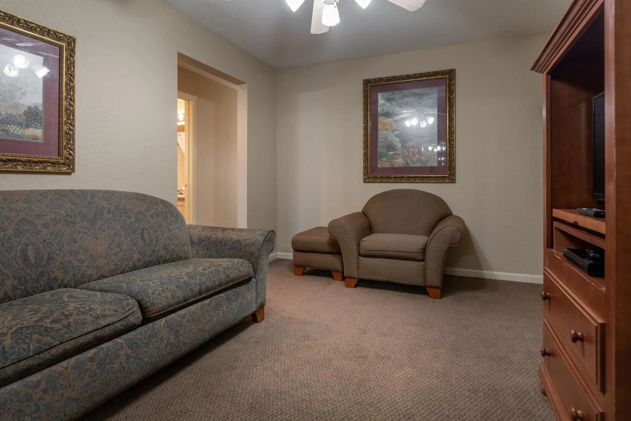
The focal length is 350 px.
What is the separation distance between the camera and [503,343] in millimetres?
2072

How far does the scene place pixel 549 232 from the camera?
5.11ft

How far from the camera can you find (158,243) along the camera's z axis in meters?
2.26

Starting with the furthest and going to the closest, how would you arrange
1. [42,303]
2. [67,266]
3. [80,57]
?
[80,57] > [67,266] > [42,303]

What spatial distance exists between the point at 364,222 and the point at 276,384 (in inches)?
86.3

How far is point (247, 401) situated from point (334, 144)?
3233 millimetres

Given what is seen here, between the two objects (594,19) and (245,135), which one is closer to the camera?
(594,19)

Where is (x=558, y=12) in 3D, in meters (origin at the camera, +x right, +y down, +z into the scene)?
(2.01, -1.64, 2.93)

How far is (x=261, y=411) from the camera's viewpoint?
1433 millimetres

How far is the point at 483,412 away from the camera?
1.43 meters

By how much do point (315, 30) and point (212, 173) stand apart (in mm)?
2838

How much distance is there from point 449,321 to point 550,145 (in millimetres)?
1391

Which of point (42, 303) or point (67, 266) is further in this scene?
point (67, 266)

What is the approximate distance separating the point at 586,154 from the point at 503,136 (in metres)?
2.20

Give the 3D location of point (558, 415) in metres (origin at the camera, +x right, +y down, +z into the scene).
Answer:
(0.90, 0.76, 1.31)

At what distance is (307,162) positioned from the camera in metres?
4.42

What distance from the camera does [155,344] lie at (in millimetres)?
1574

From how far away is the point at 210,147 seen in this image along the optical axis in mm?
4887

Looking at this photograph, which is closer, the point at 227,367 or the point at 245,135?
the point at 227,367

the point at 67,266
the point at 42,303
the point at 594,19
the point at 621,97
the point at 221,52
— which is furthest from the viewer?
the point at 221,52

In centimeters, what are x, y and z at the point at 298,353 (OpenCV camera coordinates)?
(-9, 78, 194)

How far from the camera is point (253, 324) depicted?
2.37 metres

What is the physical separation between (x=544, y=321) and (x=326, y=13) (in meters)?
2.06
